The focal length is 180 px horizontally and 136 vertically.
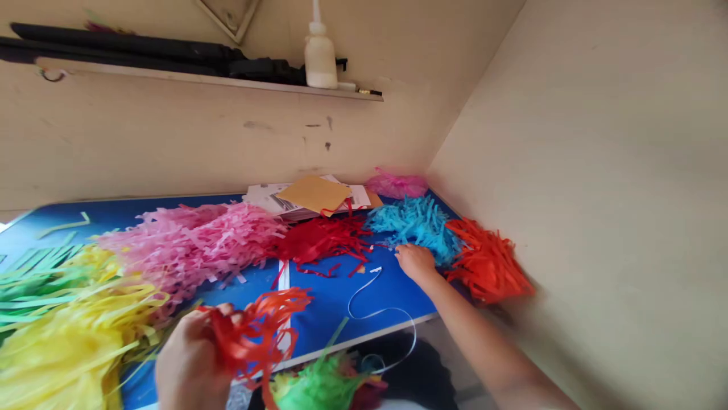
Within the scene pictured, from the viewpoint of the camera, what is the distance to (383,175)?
631 millimetres

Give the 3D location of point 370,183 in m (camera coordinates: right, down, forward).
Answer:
(0.010, -0.116, 0.727)

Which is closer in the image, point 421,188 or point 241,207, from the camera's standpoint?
point 241,207

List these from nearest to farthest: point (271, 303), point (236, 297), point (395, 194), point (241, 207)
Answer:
point (271, 303) → point (236, 297) → point (241, 207) → point (395, 194)

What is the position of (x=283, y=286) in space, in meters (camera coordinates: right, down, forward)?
(-0.189, 0.240, 0.397)

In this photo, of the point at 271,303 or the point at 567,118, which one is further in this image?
the point at 567,118

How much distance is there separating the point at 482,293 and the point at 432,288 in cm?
16.0

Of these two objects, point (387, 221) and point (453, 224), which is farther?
point (453, 224)

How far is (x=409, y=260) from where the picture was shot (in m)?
0.402

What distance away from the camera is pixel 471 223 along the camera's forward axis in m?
0.582

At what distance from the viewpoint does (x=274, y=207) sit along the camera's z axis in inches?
19.38

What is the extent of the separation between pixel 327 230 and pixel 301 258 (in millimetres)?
109

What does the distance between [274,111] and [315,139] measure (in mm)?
136

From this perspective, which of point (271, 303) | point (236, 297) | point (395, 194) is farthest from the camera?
point (395, 194)

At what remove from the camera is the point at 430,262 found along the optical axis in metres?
0.405

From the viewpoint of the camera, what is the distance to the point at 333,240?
0.482m

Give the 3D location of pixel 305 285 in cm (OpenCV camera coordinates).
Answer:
(-14.0, 24.0, 40.0)

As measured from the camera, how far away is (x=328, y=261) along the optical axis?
45.6cm

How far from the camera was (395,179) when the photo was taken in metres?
0.651

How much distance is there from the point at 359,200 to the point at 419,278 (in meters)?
0.357

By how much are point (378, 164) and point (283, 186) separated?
36.5cm

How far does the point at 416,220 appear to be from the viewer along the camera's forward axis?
1.748ft

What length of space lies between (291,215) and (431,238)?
15.91 inches
